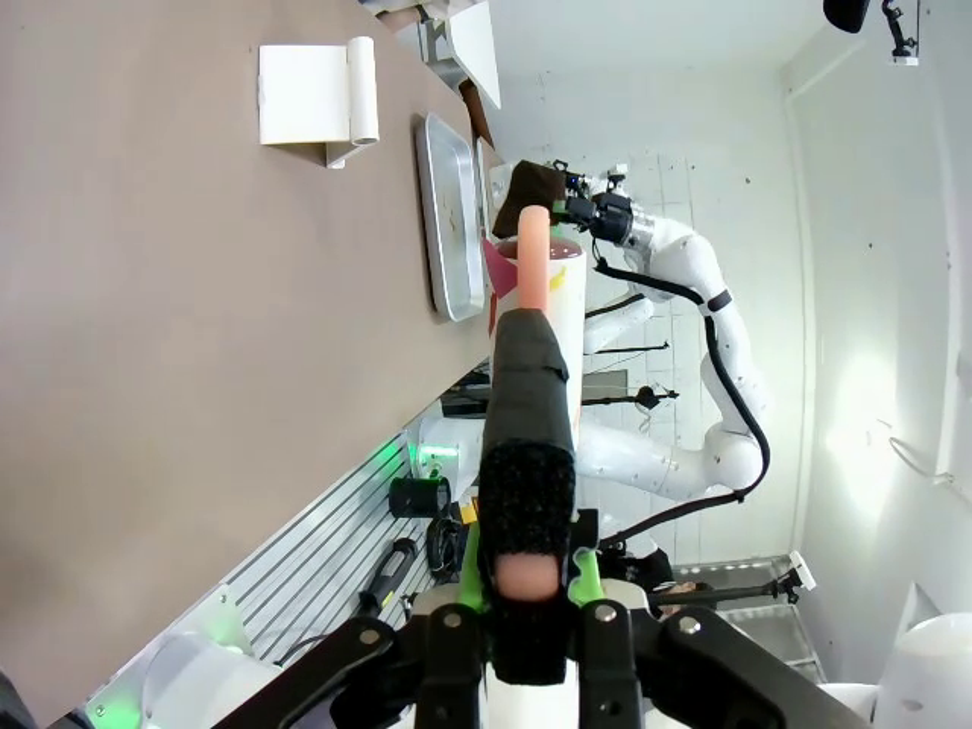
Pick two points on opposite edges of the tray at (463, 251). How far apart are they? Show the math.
Physical size ≈ 37.0 cm
Opposite edges: (441, 121), (461, 319)
Size in the image = √((461 - 441)² + (319 - 121)²) = 199 px
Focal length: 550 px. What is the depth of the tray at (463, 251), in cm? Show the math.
Distance = focal length · physical size / size in the image = 550 · 37.0 / 199 = 102.3 cm
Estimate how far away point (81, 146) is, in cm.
24.5
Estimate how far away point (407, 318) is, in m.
0.79
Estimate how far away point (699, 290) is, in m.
0.94
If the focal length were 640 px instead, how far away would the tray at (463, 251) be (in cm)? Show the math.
Distance = focal length · physical size / size in the image = 640 · 37.0 / 199 = 119.0 cm
